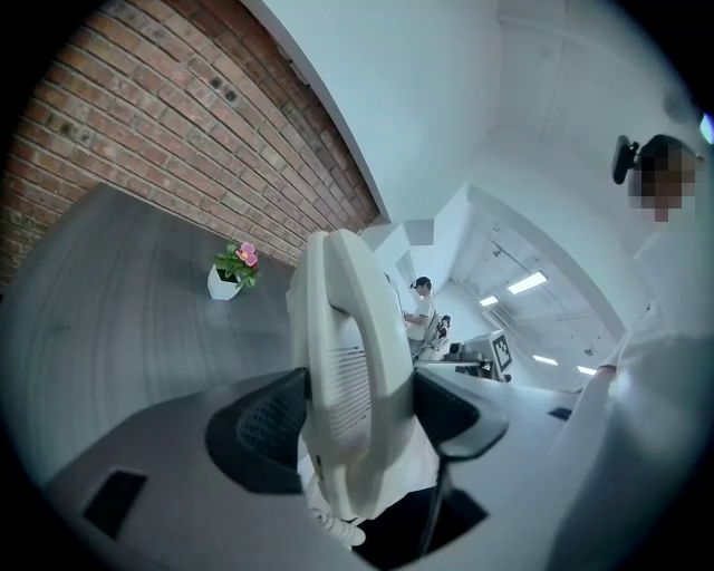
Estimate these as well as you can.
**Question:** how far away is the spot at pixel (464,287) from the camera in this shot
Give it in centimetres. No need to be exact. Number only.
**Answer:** 511

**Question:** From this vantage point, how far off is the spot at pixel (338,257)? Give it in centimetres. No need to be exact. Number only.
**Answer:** 11

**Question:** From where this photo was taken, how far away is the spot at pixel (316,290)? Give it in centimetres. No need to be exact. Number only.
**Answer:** 11

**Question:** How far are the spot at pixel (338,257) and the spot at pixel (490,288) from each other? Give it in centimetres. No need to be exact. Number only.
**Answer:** 546

